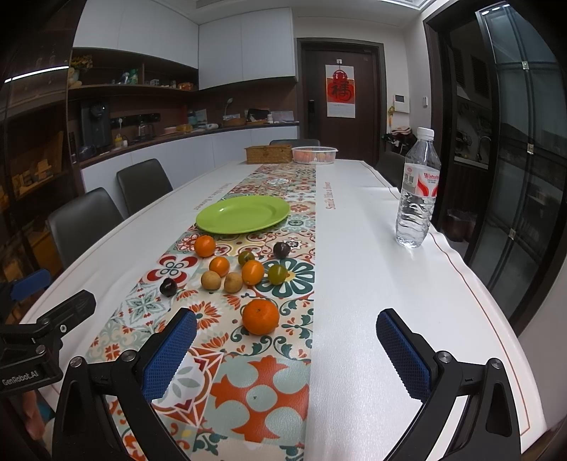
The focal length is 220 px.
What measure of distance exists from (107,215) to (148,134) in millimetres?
1095

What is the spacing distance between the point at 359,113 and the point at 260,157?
1714mm

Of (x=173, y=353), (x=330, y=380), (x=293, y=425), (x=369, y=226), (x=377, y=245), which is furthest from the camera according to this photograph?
(x=369, y=226)

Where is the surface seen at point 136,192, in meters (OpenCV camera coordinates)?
(-0.854, -0.294, 1.001)

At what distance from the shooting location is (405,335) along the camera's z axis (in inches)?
3.09

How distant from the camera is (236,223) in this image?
476mm

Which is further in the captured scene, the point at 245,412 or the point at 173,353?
the point at 245,412

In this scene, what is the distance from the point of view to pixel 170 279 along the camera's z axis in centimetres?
28.7

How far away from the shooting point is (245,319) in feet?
0.724

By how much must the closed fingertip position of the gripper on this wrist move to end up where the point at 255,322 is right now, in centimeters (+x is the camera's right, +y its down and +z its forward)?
(-3.3, 4.4, 8.6)

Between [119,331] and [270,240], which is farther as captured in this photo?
[270,240]

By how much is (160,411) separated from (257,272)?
0.216 m

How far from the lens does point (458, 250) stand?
5.061 feet

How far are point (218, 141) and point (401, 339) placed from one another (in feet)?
7.778

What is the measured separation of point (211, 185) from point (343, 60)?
7.679 ft

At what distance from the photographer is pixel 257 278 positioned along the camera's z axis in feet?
0.964

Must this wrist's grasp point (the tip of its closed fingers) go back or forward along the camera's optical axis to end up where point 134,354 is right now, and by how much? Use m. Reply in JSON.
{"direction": "back", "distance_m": 0.068}

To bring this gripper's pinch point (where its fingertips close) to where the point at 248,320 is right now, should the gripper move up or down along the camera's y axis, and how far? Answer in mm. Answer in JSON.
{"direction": "down", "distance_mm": 43}

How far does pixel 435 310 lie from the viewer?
0.778 ft

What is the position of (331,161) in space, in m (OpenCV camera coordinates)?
(0.246, -0.454, 1.132)

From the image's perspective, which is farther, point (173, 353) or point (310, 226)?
point (310, 226)

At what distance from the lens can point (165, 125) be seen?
68.74 inches

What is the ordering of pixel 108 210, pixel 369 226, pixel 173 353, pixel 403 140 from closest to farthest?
1. pixel 173 353
2. pixel 369 226
3. pixel 108 210
4. pixel 403 140

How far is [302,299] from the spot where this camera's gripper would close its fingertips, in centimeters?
15.4

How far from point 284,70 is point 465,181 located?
206.6 centimetres

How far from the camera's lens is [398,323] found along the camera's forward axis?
3.43 inches

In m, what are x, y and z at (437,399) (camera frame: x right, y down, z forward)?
(0.045, 0.047, 0.041)
